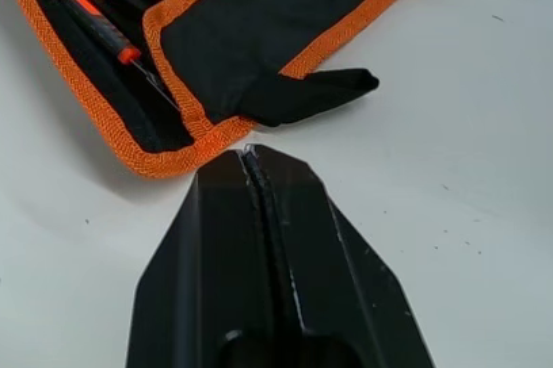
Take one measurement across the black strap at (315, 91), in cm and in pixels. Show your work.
Actual size ≈ 5.6 cm
Opposite edges: (239, 108), (376, 78)
Apparent size = √((376 − 239)² + (108 − 78)²) = 140 px
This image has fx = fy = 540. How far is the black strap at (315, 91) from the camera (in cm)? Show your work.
Distance from the camera = focal length × actual size ÷ apparent size = 540 × 5.6 ÷ 140 = 21.6 cm
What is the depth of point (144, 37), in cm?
21.7
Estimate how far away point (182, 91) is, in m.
0.20
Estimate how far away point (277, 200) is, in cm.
7.3
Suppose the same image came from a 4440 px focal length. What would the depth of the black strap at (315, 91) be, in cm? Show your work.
Distance from the camera = focal length × actual size ÷ apparent size = 4440 × 5.6 ÷ 140 = 177.6 cm
